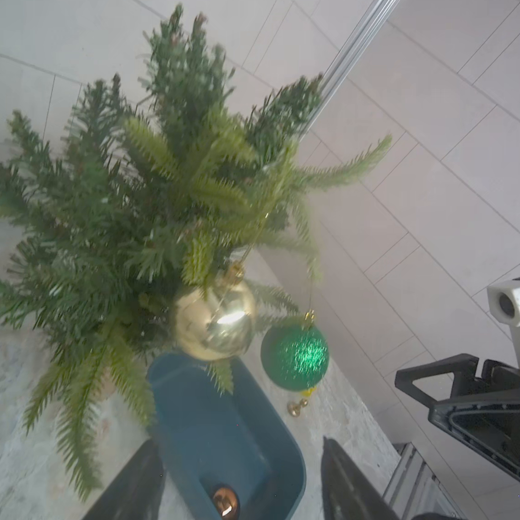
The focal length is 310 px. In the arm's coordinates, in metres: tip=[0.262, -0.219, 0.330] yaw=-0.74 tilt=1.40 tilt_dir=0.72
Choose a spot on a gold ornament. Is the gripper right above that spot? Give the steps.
Gold ornament: pixel (213, 313)
Going straight down, the gripper lands: below the image
Error right in the image ≈ 0.004 m
Error up in the image ≈ 0.092 m
Image right, in the arm's axes = (cos(yaw), sin(yaw)) = (cos(-0.74), sin(-0.74)) = (0.738, -0.674)
Image up, in the arm's axes = (-sin(yaw), cos(yaw)) = (0.674, 0.738)
Move = error right × image right + error up × image up = 0.004 × (0.738, -0.674) + 0.092 × (0.674, 0.738) = (0.065, 0.065) m
Target = tip + move = (0.262, -0.219) + (0.065, 0.065) = (0.327, -0.154) m
Length of the move = √(0.065² + 0.065²) = 0.092 m
Lined up (within 0.02 m)? 0.092 ≥ 0.02, so no
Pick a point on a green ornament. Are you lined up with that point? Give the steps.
Green ornament: pixel (293, 345)
Going straight down, the gripper lands: below the image
Error right in the image ≈ 0.085 m
Error up in the image ≈ 0.116 m
Image right, in the arm's axes = (cos(yaw), sin(yaw)) = (cos(-0.74), sin(-0.74)) = (0.738, -0.674)
Image up, in the arm's axes = (-sin(yaw), cos(yaw)) = (0.674, 0.738)
Move = error right × image right + error up × image up = 0.085 × (0.738, -0.674) + 0.116 × (0.674, 0.738) = (0.141, 0.028) m
Target = tip + move = (0.262, -0.219) + (0.141, 0.028) = (0.403, -0.191) m
Length of the move = √(0.141² + 0.028²) = 0.144 m
Lined up (within 0.02 m)? 0.144 ≥ 0.02, so no
